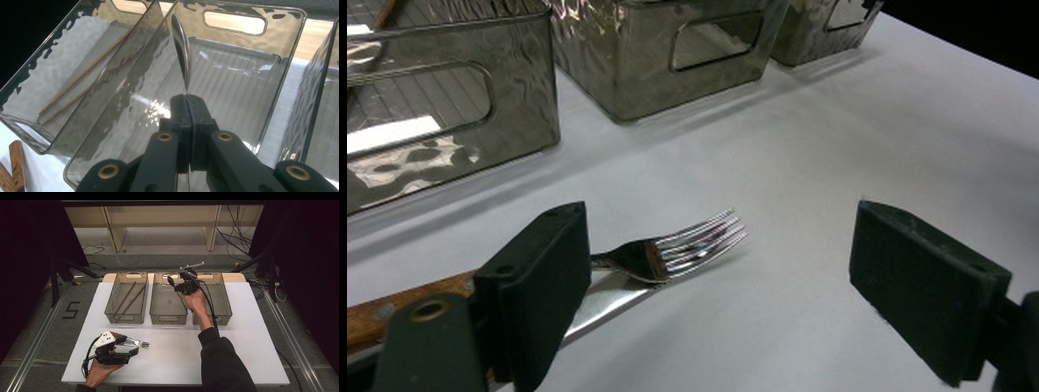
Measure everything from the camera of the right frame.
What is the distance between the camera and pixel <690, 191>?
About 20.3 centimetres
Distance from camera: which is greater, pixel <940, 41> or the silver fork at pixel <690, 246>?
Pixel <940, 41>
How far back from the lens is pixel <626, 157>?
About 21.3 centimetres
